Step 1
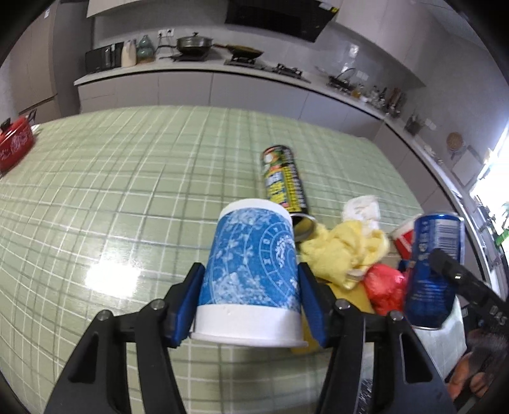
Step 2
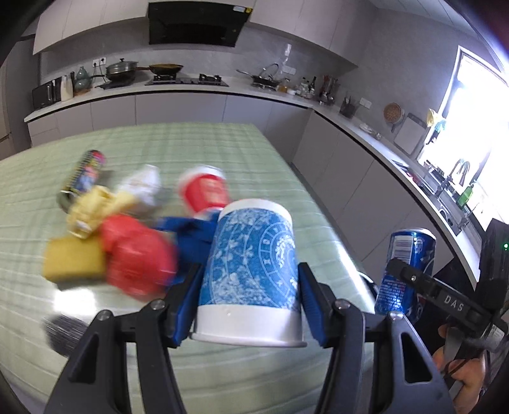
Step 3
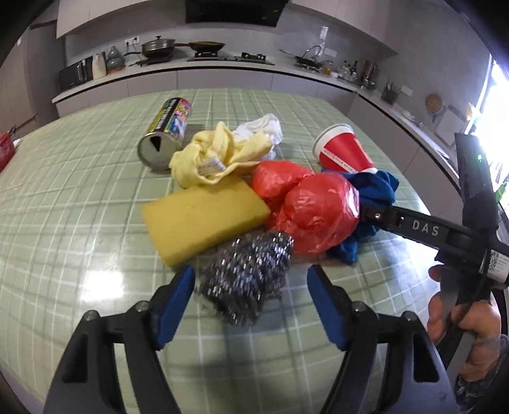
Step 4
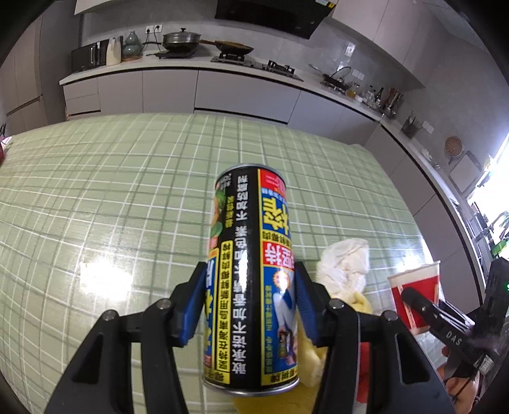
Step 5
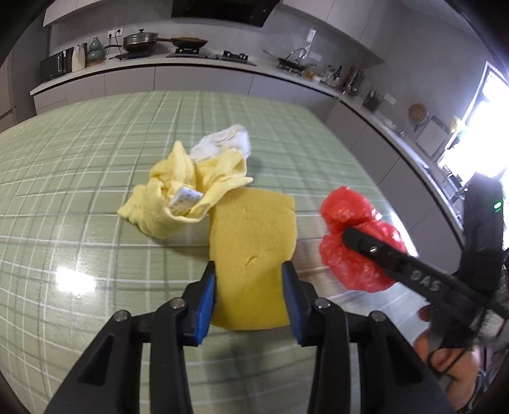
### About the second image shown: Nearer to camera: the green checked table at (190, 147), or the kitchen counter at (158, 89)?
The green checked table sits closer.

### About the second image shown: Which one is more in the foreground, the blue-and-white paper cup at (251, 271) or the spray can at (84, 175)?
Closer: the blue-and-white paper cup

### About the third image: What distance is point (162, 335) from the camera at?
That's 6.4cm.

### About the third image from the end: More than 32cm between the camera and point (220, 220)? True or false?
False

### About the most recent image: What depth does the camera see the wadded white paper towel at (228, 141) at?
Around 22.1cm.

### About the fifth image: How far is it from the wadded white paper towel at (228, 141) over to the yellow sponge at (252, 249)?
My estimate is 14.9cm.

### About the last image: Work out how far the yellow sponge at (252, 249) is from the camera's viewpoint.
Depth: 12.5cm.

